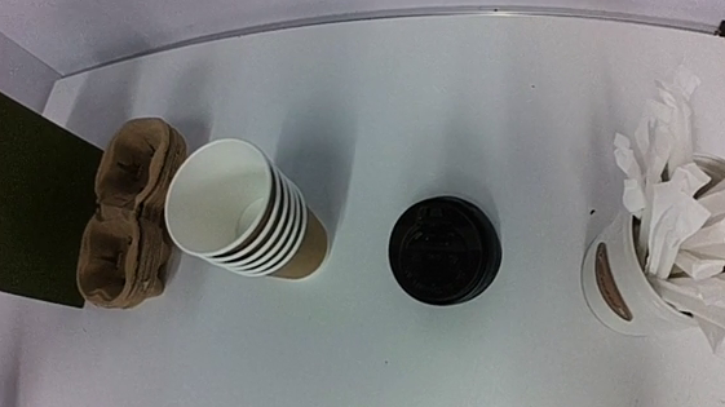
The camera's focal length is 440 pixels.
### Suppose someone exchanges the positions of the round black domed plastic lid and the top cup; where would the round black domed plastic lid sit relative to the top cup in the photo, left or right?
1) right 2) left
2)

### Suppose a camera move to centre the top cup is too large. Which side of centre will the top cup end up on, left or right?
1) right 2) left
1)

